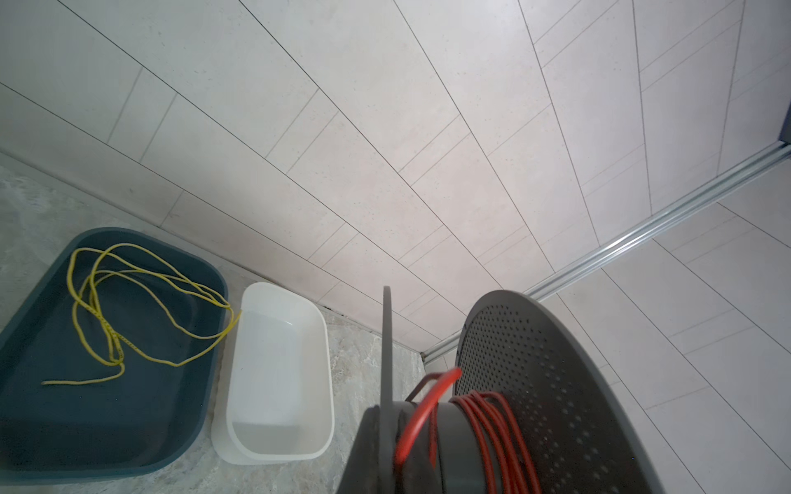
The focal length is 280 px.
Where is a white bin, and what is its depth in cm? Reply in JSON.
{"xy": [273, 424], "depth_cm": 41.2}
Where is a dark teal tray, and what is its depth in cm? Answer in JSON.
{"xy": [103, 431], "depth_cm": 27.4}
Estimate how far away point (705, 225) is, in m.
0.637
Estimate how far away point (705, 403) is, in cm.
53.3
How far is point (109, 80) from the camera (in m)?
0.334
